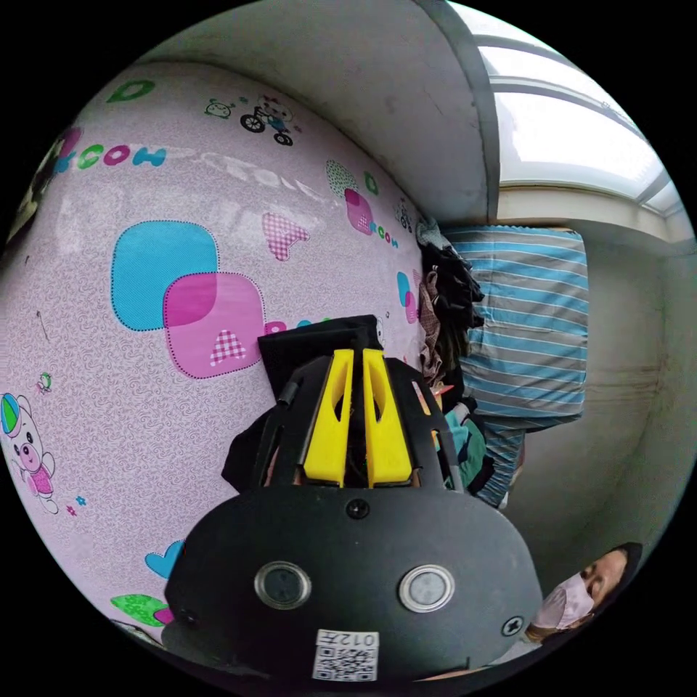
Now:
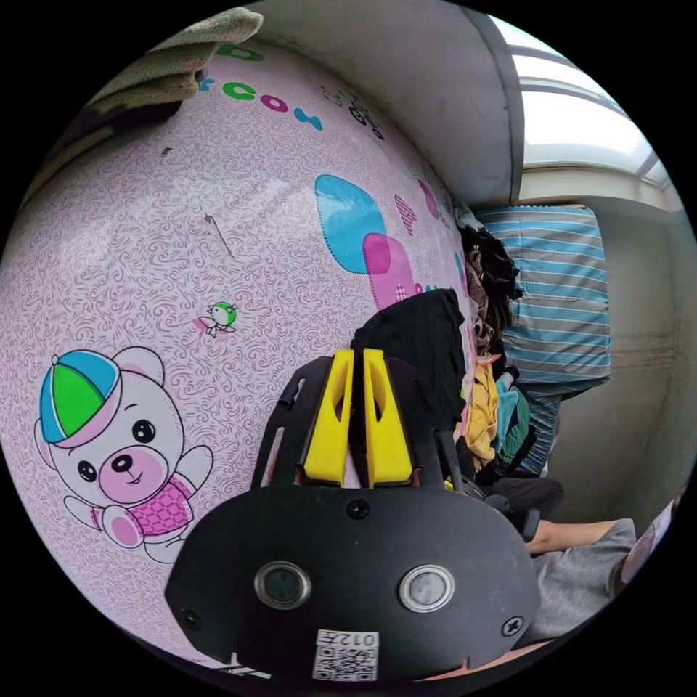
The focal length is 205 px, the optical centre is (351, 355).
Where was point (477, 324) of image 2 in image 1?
[422, 353]
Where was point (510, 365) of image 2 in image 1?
[468, 395]
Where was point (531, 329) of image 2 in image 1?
[494, 360]
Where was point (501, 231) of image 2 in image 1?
[472, 252]
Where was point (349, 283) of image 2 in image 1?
[136, 344]
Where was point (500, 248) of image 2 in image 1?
[461, 270]
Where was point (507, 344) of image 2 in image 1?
[467, 373]
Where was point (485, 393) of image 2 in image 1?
hidden
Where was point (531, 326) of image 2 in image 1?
[495, 356]
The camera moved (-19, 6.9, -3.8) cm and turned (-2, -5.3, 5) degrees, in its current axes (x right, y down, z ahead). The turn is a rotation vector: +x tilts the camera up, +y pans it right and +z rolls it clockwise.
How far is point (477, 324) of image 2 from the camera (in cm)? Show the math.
In image 1: (422, 353)
Lens distortion: too large to triangulate
Depth ≈ 75.3 cm
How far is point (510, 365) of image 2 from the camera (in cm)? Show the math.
In image 1: (468, 395)
Lens distortion: too large to triangulate
Depth ≈ 103.4 cm
